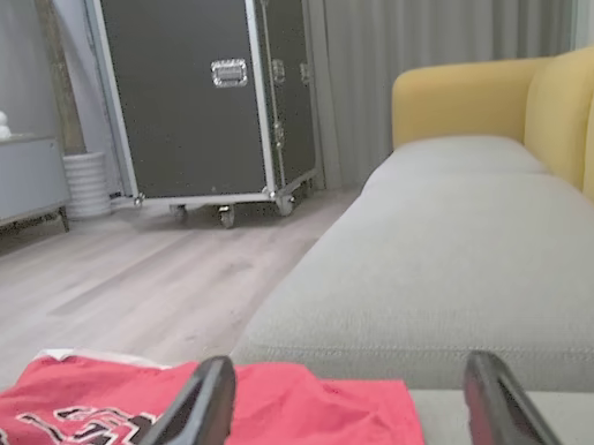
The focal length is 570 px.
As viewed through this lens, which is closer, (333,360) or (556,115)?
(333,360)

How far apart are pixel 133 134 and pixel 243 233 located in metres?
0.686

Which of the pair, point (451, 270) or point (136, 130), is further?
point (136, 130)

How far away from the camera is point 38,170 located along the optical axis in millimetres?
2877

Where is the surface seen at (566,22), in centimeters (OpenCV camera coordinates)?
(148.5, -109.0, 324.5)

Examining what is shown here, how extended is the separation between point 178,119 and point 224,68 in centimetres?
31.2

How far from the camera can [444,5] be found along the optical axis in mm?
3383

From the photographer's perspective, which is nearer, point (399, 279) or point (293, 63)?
point (399, 279)

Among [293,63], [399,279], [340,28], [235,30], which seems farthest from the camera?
[340,28]

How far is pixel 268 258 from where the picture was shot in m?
2.202

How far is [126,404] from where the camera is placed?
41.6cm

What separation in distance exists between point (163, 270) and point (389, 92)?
194.2cm

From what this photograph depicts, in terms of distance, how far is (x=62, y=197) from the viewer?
3.025 m

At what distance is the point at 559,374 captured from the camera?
53.8cm

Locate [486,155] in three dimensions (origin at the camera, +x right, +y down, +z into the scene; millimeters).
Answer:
(635, -223, 1937)

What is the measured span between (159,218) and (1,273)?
95.6 cm

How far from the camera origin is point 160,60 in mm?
2694

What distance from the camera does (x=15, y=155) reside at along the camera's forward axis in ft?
9.027

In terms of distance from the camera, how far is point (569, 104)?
1.559 metres

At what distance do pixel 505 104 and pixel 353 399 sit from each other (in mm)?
2469

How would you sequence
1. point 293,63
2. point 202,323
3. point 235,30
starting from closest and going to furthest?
point 202,323
point 235,30
point 293,63

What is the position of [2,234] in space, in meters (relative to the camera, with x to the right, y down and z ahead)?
(-1.547, 0.077, 3.157)

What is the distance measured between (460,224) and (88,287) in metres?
1.505
